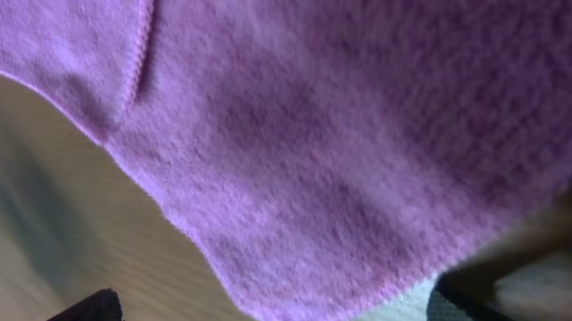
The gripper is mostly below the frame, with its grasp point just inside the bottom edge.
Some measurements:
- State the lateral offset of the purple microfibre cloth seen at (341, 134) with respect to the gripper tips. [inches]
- Probably 0.7 inches to the right.
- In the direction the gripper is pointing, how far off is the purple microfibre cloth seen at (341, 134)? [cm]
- That'd be 1.3 centimetres.
